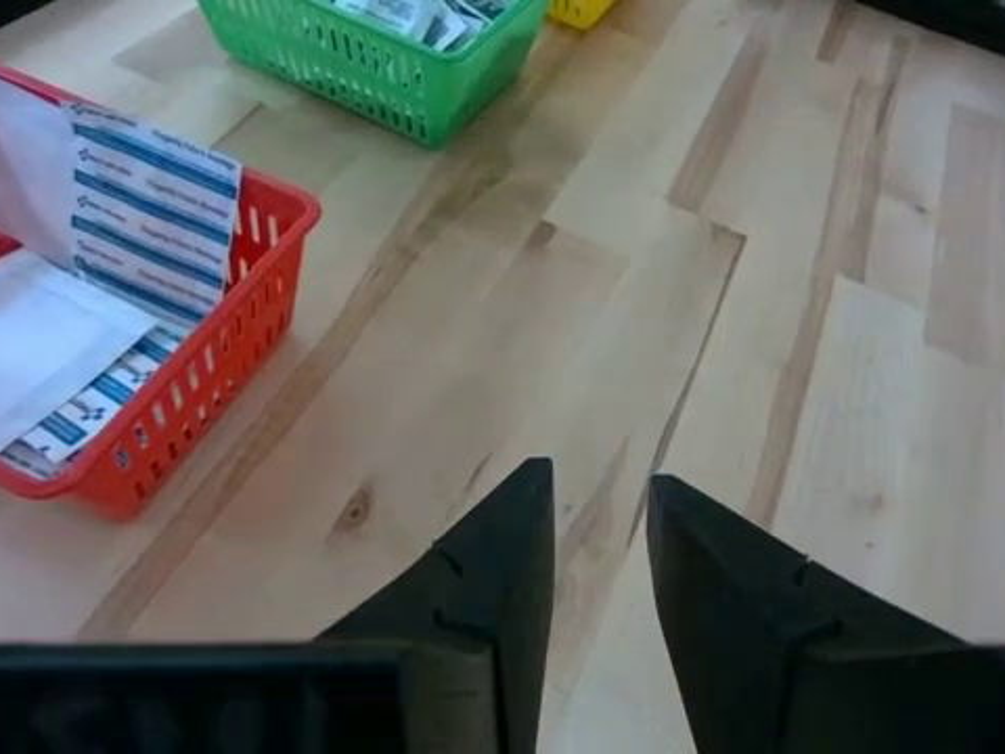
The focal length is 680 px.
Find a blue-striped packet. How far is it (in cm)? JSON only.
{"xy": [57, 438], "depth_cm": 19.5}
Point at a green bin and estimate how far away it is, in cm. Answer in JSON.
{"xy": [407, 84], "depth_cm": 28.7}
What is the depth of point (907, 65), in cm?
43.1
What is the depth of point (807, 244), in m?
0.319
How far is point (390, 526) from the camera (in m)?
0.213
